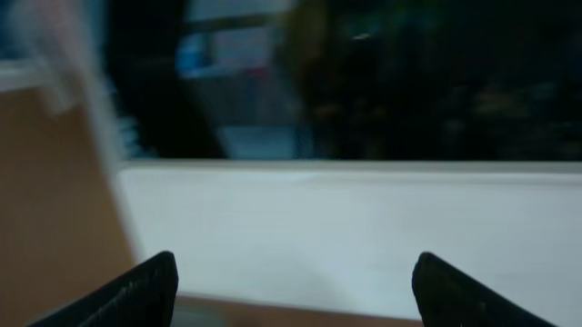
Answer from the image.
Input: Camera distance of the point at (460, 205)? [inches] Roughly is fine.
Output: Approx. 22 in.
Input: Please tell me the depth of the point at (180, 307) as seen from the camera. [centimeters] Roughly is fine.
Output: Approx. 42 cm.
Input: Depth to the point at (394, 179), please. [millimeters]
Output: Approx. 578 mm.
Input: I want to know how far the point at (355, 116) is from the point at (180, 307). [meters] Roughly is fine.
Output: Approx. 0.44 m.
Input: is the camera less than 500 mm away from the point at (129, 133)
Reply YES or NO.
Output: NO.
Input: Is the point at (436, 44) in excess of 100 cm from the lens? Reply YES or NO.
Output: NO.
